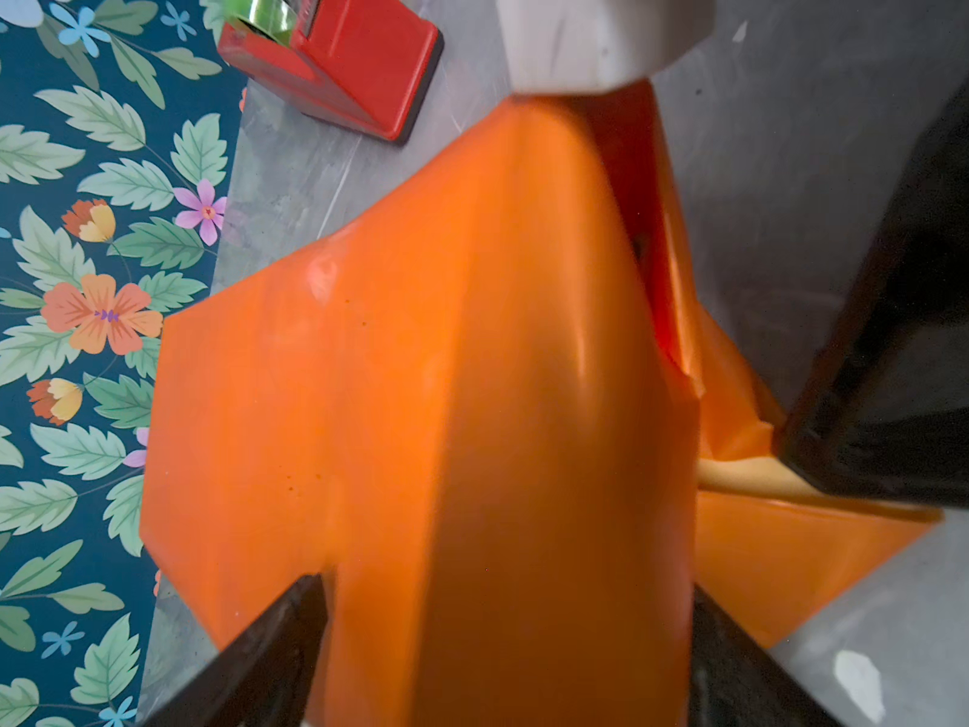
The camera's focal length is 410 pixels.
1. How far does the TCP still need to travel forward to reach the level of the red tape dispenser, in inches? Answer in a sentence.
Only counting the approach direction, the red tape dispenser is forward of the fingertip plane by 7.5 inches.
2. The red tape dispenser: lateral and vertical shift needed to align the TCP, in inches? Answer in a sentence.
The in-plane displacement between the gripper axis and the red tape dispenser amounts to 2.8 inches left and 5.0 inches up.
